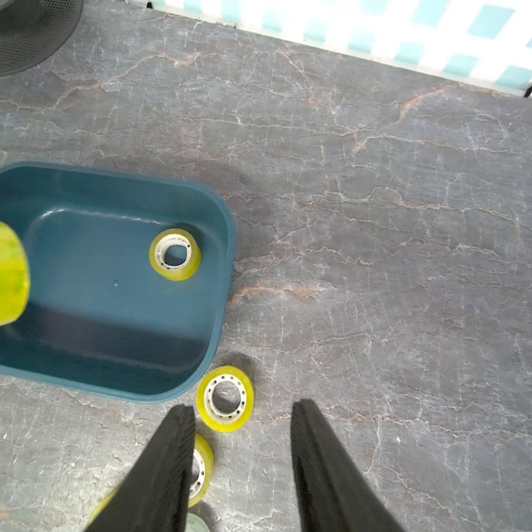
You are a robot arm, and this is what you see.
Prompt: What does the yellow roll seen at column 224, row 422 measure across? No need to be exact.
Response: It measures about 5cm.

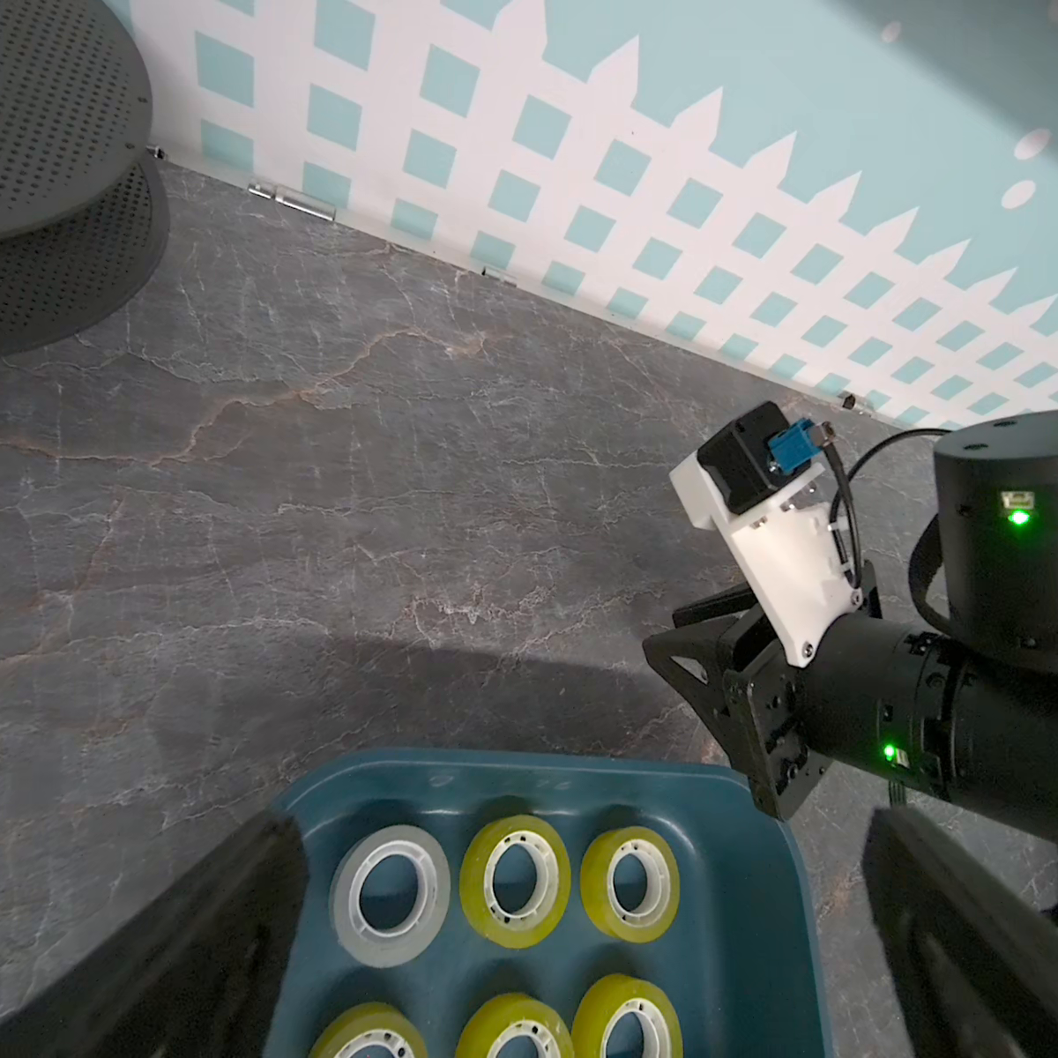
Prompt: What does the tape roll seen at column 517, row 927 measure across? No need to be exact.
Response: It measures about 5cm.

